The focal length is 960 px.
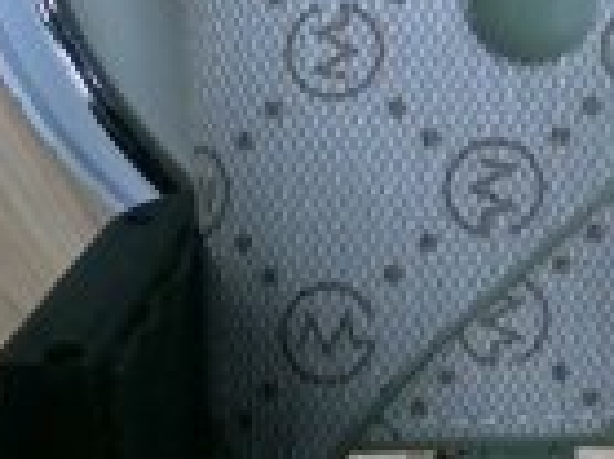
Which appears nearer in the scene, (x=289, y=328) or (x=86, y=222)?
(x=289, y=328)

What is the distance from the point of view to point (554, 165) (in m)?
0.080

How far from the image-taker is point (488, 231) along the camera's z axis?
0.266ft

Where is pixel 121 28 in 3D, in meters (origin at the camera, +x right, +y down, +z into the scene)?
(-0.022, -0.025, 0.120)

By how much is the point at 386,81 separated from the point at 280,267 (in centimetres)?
1.8

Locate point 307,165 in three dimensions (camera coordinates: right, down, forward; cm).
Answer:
(0.0, -0.6, 8.2)

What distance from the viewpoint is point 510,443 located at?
0.083 m

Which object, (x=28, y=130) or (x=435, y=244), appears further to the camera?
(x=28, y=130)

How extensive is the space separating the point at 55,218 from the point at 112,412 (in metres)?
0.129

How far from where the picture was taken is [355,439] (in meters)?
0.085

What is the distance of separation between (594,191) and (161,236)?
0.125 ft

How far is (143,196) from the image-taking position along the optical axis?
7.06 inches

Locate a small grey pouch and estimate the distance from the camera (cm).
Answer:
(492, 41), 7.9 cm

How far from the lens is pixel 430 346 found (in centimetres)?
8.3

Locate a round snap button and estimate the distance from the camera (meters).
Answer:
[532,2], 0.077 meters

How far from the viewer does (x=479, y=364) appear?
0.083 metres

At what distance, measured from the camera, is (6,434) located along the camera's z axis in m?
0.069
